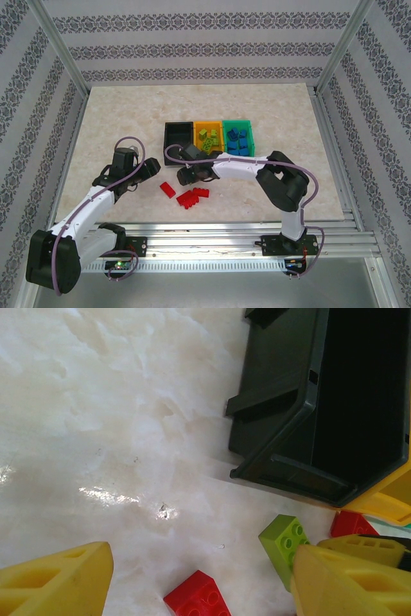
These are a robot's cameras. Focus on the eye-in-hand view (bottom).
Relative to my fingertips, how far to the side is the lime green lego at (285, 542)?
right 6.5 cm
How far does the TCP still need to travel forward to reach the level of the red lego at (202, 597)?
roughly 3.8 cm
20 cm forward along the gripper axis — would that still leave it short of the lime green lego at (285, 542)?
no
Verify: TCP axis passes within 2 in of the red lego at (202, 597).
no
